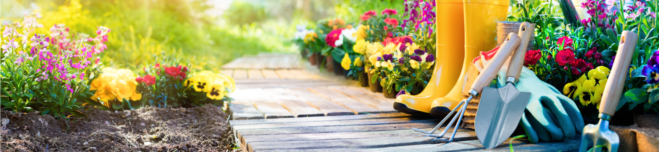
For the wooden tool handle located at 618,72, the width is 1.1 in.
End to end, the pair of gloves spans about 9.4 in.
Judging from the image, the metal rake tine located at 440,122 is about 4.4 in long.
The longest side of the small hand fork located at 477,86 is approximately 10.1 in.
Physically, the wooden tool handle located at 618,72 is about 5.7 in in length.
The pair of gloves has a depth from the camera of 43.9 in.
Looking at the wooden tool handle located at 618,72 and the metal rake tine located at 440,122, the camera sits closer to the wooden tool handle.
